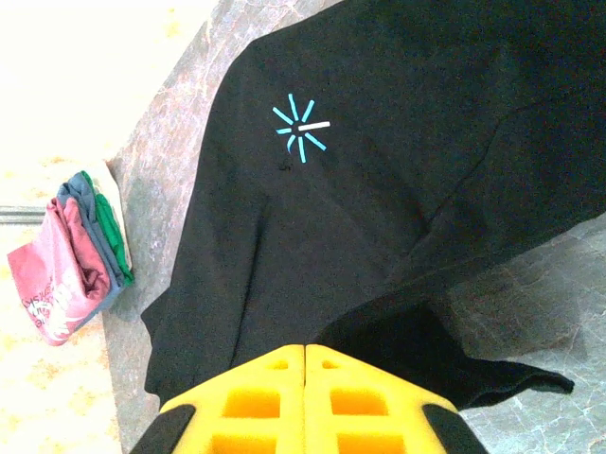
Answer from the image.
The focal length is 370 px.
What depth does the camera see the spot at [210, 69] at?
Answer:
18.3 in
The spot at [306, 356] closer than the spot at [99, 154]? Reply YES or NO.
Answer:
YES
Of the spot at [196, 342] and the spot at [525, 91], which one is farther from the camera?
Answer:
the spot at [196, 342]
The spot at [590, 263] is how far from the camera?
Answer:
8.0 in
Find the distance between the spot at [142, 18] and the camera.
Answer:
18.3 in
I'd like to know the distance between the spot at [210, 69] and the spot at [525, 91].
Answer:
14.8 in
